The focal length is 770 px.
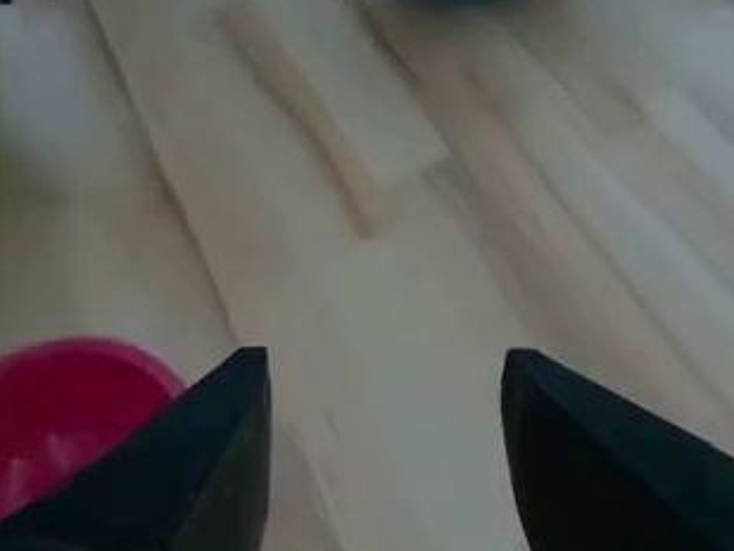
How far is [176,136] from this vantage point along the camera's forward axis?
412 millimetres

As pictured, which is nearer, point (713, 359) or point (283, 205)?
point (713, 359)

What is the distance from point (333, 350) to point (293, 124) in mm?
137

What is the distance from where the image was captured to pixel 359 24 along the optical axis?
447 millimetres

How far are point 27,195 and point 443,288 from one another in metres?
0.23

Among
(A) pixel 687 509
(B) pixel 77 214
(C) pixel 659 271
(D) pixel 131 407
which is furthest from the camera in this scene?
(B) pixel 77 214

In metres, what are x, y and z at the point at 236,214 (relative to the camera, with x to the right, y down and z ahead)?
(-0.066, -0.030, 0.381)

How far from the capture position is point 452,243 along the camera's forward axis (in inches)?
14.29

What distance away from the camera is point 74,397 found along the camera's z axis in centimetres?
30.5

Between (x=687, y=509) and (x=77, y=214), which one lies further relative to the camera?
(x=77, y=214)

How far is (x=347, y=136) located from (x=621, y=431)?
0.34m

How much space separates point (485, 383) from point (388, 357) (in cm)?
4.2

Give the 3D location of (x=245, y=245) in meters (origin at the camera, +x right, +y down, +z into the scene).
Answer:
(-0.059, -0.015, 0.371)

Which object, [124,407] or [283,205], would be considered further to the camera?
[283,205]

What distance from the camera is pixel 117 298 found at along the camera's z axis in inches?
14.19

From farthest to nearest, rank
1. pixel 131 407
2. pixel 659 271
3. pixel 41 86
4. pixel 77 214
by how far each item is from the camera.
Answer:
pixel 41 86 → pixel 77 214 → pixel 659 271 → pixel 131 407

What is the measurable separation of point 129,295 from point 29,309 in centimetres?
5.0

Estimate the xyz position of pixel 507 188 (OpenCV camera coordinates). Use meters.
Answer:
(0.067, -0.042, 0.377)

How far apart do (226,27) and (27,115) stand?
0.13 meters

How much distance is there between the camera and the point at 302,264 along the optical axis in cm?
36.3

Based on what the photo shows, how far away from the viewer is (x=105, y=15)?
47.1cm

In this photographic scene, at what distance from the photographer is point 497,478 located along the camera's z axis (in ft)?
1.00

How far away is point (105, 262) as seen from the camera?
1.220 ft
